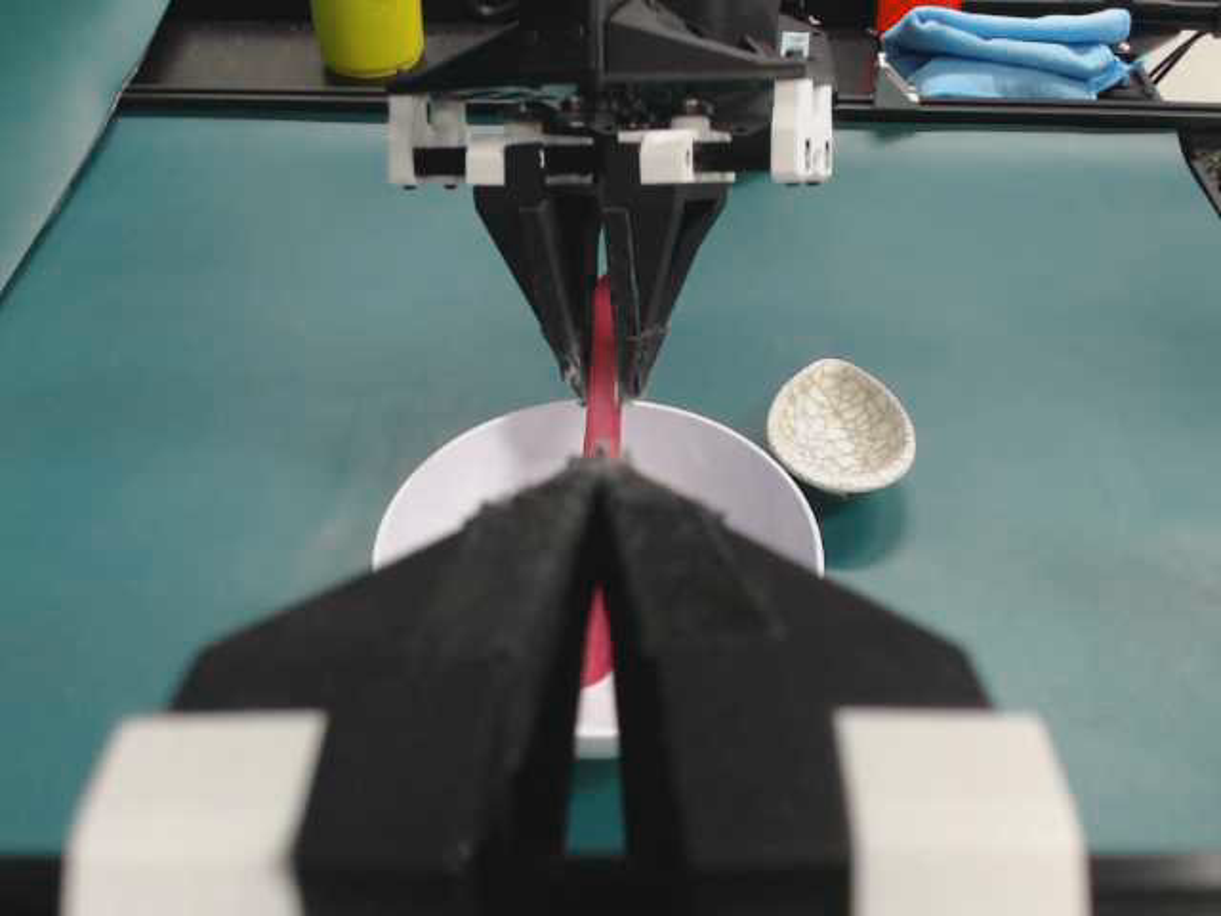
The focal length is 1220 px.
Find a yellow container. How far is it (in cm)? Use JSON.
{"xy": [367, 31], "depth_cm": 81.5}
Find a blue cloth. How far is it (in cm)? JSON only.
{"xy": [1012, 46], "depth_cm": 82.2}
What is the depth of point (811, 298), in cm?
64.0
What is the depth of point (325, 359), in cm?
59.9
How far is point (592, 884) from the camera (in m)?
0.066
